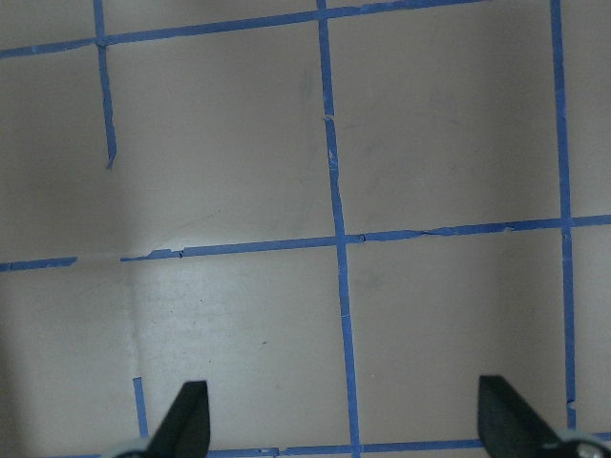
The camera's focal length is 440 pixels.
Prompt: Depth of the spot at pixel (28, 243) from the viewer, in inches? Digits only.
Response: 20

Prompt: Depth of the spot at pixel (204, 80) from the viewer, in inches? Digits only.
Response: 19

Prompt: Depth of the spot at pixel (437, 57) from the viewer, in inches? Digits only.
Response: 18

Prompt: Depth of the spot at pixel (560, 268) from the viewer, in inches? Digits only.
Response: 19

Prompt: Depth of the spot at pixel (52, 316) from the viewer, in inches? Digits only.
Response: 20

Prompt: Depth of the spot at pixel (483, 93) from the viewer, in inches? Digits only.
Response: 18

